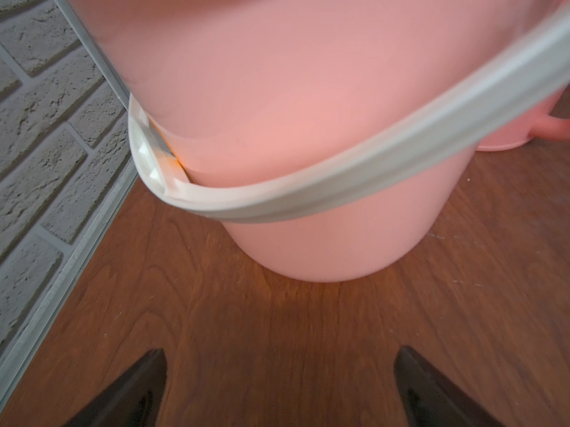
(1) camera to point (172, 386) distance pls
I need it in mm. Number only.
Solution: 151
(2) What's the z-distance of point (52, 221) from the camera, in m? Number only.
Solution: 0.266
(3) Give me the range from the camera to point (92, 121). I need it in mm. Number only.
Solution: 328
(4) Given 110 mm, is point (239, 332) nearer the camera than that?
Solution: No.
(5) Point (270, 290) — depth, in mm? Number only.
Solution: 180
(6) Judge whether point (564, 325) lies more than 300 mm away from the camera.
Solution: No.
